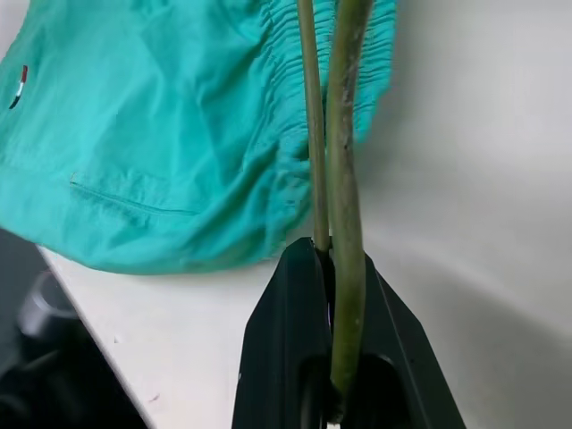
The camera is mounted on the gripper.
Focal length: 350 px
[request] The point at (96, 51) farther than the point at (163, 262) by? Tell me briefly.
[reply] The point at (96, 51) sits 64 millimeters further back.
[request] The point at (281, 203) farther than the point at (349, 355) by? Tell me briefly.
[reply] The point at (281, 203) sits 57 millimeters further back.
[request] The point at (253, 176) farther than the point at (344, 314) by? Tell me briefly.
[reply] The point at (253, 176) sits 61 millimeters further back.
